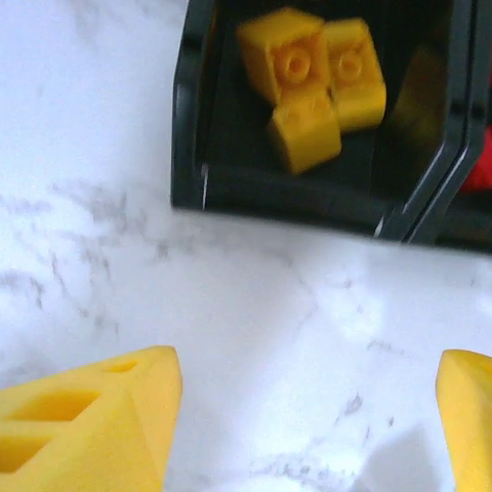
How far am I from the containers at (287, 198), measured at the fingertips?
11.3 centimeters

